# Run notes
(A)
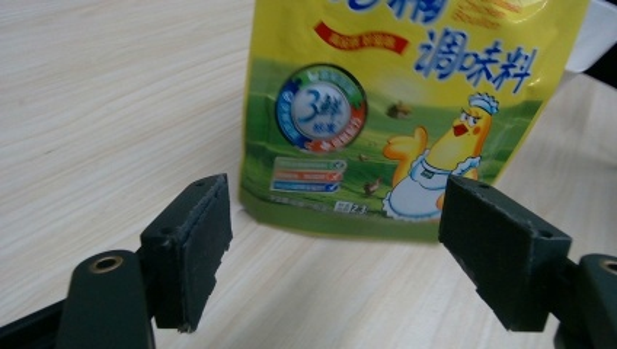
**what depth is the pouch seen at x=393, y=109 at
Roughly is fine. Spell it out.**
One hundred fifty-five millimetres.

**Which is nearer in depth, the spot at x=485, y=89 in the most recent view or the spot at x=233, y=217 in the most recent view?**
The spot at x=485, y=89 in the most recent view.

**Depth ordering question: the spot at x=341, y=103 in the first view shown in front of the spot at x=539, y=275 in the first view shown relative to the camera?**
No.

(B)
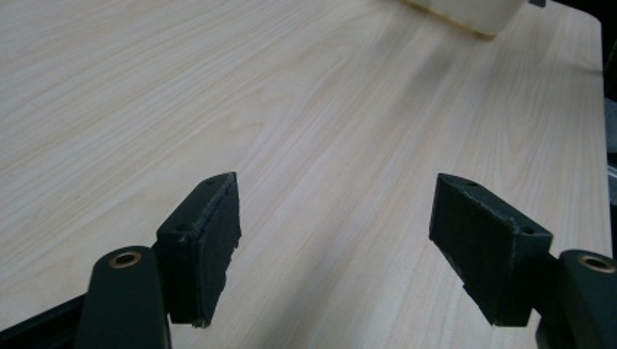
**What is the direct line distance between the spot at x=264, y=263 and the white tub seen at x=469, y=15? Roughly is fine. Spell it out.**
Three hundred thirty-five millimetres.

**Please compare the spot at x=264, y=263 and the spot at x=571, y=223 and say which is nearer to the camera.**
The spot at x=264, y=263.

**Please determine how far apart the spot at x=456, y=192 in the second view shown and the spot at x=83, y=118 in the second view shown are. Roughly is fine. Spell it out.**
Two hundred twenty-four millimetres.

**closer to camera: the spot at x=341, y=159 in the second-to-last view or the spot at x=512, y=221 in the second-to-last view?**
The spot at x=512, y=221 in the second-to-last view.

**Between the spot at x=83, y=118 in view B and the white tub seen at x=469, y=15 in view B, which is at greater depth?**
The white tub seen at x=469, y=15 in view B.

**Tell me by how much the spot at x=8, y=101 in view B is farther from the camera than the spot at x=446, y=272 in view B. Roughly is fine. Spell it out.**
Thirty millimetres.

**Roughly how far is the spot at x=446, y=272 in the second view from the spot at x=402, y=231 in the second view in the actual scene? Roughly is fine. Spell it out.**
Thirty-two millimetres.

